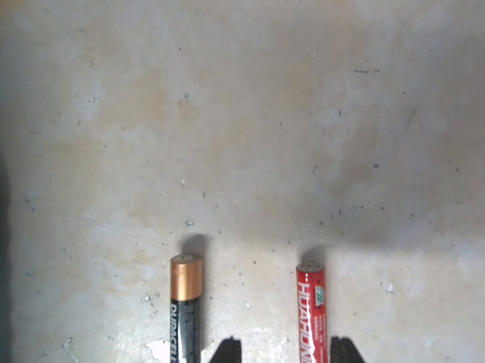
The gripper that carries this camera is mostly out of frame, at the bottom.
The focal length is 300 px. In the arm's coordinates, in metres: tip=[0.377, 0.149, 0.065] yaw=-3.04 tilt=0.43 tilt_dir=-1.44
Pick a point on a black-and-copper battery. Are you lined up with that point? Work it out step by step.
Black-and-copper battery: pixel (186, 265)
Going straight down, the gripper lands at: (282, 294)
Offset right in the image ≈ -0.043 m
Offset up in the image ≈ 0.016 m
Image right, in the arm's axes = (cos(yaw), sin(yaw)) = (cos(-3.04), sin(-3.04)) = (-0.995, -0.101)
Image up, in the arm's axes = (-sin(yaw), cos(yaw)) = (0.101, -0.995)
Move = offset right · image right + offset up · image up = -0.043 · (-0.995, -0.101) + 0.016 · (0.101, -0.995) = (0.044, -0.012) m
Target = tip + move = (0.377, 0.149) + (0.044, -0.012) = (0.421, 0.137) m
Length of the move = √(0.044² + (-0.012)²) = 0.046 m
Lined up (within 0.02 m)? 0.046 ≥ 0.02, so no
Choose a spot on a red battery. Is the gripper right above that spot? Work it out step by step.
Red battery: pixel (310, 271)
Going straight down, the gripper lands at: (282, 294)
Offset right in the image ≈ 0.012 m
Offset up in the image ≈ 0.014 m
Image right, in the arm's axes = (cos(yaw), sin(yaw)) = (cos(-3.04), sin(-3.04)) = (-0.995, -0.101)
Image up, in the arm's axes = (-sin(yaw), cos(yaw)) = (0.101, -0.995)
Move = offset right · image right + offset up · image up = 0.012 · (-0.995, -0.101) + 0.014 · (0.101, -0.995) = (-0.011, -0.015) m
Target = tip + move = (0.377, 0.149) + (-0.011, -0.015) = (0.366, 0.134) m
Length of the move = √((-0.011)² + (-0.015)²) = 0.019 m
Lined up (within 0.02 m)? 0.019 < 0.02, so yes
